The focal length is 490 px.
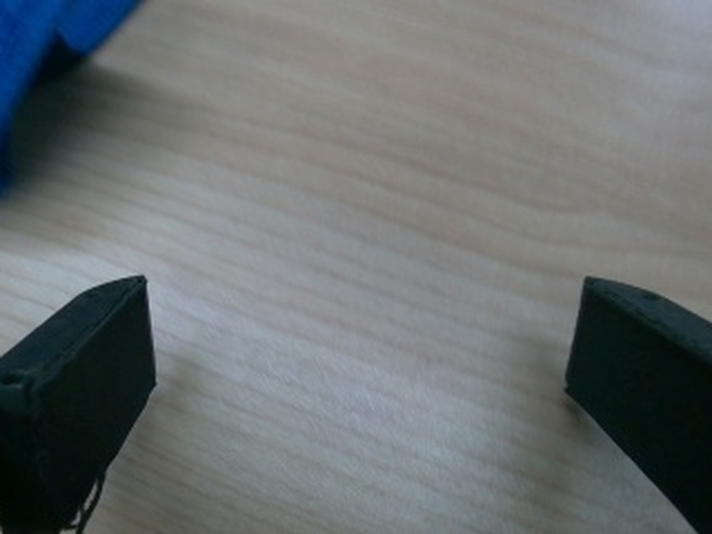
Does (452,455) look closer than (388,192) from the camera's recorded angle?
Yes

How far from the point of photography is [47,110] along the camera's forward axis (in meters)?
0.132

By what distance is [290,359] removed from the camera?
10.6 centimetres

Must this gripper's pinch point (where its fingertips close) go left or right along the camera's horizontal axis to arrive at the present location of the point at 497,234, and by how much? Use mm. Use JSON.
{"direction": "right", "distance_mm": 35}

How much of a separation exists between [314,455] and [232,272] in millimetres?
45

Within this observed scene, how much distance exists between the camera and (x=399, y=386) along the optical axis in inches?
4.13

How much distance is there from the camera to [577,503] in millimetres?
98

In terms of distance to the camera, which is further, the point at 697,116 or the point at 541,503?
the point at 697,116

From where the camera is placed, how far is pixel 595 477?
0.100m

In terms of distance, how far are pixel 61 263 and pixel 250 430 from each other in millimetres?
62

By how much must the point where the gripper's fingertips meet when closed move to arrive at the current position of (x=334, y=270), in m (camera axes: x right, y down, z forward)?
(-0.005, -0.006, 0.003)

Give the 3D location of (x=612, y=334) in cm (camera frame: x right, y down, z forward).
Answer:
(4.1, 1.1, 8.1)

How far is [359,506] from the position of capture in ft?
0.309

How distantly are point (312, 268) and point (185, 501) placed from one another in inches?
2.21

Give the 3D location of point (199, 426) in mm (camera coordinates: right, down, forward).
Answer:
(-33, 33, 98)

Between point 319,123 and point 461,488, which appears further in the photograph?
point 319,123

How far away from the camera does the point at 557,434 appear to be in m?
0.103

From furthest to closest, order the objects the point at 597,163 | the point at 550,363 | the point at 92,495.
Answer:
the point at 597,163
the point at 550,363
the point at 92,495

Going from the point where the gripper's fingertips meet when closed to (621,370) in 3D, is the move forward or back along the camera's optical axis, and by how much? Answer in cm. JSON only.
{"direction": "back", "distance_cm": 3.3}

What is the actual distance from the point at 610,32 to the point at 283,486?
6.50 inches

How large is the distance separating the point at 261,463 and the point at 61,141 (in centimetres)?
10.3

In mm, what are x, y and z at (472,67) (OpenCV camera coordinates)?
(35, -60, 149)

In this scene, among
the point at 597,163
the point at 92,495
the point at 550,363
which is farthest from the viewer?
the point at 597,163

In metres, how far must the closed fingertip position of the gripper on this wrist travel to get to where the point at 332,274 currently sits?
0.007

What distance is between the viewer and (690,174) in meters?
0.135

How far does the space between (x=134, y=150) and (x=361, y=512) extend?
106 millimetres

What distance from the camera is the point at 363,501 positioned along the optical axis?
95 millimetres
